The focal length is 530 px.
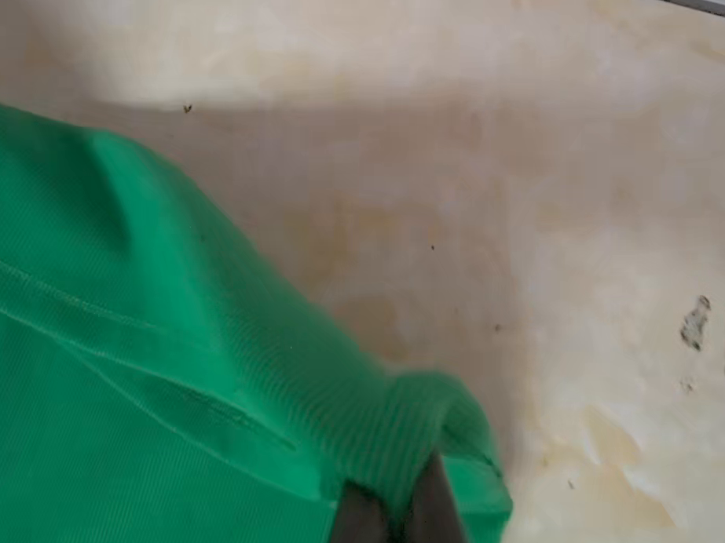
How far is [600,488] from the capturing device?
0.229 m

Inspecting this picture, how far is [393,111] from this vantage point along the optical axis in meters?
0.261

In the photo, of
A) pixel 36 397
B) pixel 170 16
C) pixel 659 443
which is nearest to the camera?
pixel 659 443

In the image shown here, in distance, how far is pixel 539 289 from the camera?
241 millimetres

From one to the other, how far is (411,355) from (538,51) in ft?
0.511

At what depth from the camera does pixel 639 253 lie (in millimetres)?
237

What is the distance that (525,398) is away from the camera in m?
0.237

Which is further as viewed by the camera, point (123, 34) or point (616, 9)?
point (123, 34)

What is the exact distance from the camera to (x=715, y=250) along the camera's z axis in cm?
23.3

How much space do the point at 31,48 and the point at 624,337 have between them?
0.338 metres

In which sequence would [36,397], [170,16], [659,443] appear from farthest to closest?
1. [170,16]
2. [36,397]
3. [659,443]

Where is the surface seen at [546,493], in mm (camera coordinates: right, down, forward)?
(77, 84, 232)

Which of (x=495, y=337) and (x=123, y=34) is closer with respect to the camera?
(x=495, y=337)

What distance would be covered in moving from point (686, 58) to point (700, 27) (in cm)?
1.8

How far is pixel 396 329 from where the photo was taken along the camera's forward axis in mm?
247

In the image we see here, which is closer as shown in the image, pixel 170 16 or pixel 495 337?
pixel 495 337

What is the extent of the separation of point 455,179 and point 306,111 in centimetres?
8.3

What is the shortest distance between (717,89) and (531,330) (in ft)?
0.479

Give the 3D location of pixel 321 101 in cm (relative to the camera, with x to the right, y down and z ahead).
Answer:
(-2.0, -8.3, 26.6)

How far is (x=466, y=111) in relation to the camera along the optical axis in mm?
256

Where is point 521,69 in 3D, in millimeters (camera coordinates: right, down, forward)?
(82, -97, 255)

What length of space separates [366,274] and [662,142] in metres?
0.155

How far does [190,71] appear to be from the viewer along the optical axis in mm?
278
